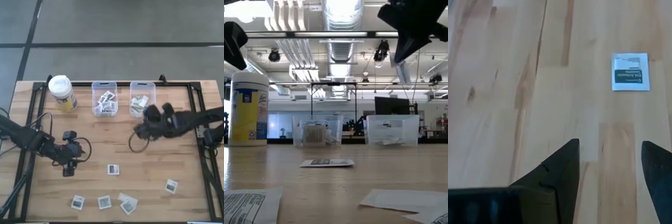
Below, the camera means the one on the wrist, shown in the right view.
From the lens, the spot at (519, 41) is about 31 centimeters away.
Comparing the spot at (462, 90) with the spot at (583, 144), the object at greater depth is the spot at (462, 90).
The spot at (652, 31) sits 28 centimeters from the camera.
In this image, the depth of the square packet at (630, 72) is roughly 26 centimeters.
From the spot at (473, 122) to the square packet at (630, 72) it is 21 centimeters.
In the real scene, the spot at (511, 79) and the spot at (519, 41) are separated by 6 centimeters, point to point.
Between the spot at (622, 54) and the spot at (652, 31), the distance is 6 centimeters.
